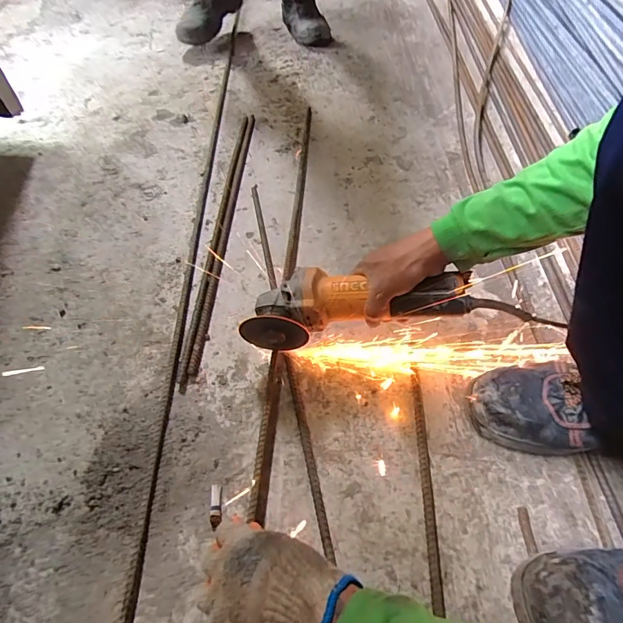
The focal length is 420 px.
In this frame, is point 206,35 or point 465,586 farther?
point 206,35

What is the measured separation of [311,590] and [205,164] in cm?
78.3

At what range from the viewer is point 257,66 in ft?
3.751

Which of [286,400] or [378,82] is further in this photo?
[378,82]

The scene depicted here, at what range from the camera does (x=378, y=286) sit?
19.12 inches

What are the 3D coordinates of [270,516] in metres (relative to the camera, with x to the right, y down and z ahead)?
(-0.046, 0.227, 0.467)

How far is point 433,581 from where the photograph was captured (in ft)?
1.364

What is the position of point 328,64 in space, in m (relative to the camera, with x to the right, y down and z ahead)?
(0.046, -0.669, 1.139)

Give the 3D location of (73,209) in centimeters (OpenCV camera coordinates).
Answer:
(-43.8, -18.8, 77.4)

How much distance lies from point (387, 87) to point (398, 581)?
1.053 m

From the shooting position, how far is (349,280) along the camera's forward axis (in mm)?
525

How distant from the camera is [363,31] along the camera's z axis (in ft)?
4.164

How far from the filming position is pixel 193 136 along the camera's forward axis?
93.4 centimetres

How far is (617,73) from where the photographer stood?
103.1 centimetres

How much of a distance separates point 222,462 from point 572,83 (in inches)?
45.92

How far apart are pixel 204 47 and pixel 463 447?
3.984 feet

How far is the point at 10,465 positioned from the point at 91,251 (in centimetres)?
35.4

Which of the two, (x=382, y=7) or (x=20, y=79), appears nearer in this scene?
(x=20, y=79)

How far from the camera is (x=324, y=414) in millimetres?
537

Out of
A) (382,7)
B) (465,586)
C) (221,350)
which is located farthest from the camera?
(382,7)

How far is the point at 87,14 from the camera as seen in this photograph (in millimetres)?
1343

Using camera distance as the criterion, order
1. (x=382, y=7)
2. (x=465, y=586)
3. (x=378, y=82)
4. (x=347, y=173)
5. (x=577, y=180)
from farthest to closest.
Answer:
1. (x=382, y=7)
2. (x=378, y=82)
3. (x=347, y=173)
4. (x=465, y=586)
5. (x=577, y=180)

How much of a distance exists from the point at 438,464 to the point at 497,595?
13.4 cm
